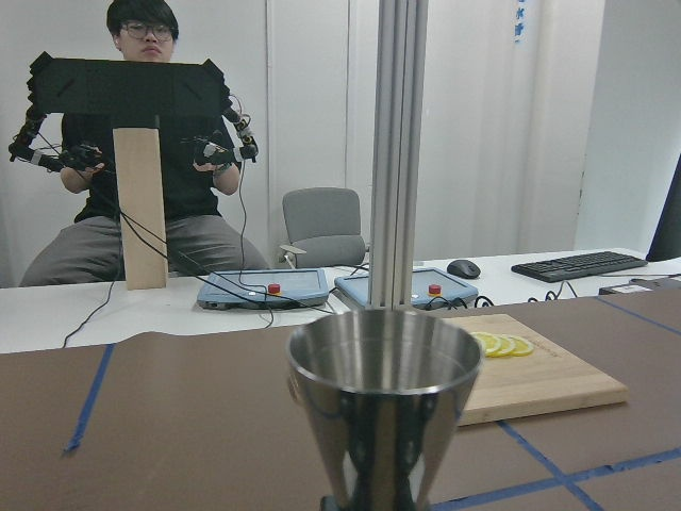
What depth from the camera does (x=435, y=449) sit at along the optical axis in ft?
0.629

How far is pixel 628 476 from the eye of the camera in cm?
41.9

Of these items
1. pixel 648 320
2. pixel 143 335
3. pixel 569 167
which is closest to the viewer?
pixel 143 335

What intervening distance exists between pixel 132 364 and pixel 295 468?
0.950 feet

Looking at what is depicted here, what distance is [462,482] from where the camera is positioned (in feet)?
1.341

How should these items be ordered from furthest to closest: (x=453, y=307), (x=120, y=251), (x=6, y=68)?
(x=6, y=68)
(x=120, y=251)
(x=453, y=307)

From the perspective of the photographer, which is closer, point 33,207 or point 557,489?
point 557,489

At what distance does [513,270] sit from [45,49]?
84.71 inches

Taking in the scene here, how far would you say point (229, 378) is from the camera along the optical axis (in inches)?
22.87

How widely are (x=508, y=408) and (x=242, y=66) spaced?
230.7cm

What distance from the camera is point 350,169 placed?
271.7cm

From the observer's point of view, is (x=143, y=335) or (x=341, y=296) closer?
(x=143, y=335)

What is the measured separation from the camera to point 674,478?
417 millimetres

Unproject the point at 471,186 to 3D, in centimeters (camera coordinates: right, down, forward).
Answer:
(79.0, -43.2, 299.0)

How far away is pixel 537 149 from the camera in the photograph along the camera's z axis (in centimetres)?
261.1

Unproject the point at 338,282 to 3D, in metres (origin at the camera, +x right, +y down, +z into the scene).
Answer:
(-0.005, 0.060, 1.224)

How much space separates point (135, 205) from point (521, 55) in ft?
7.090

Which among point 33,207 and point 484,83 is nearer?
point 33,207

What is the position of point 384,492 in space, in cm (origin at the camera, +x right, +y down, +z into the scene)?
(1.7, 9.1, 19.2)

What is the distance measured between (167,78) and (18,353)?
0.752 m

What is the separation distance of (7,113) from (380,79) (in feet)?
7.075

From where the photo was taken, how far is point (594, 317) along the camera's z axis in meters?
0.794

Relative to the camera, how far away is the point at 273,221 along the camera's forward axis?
2657mm
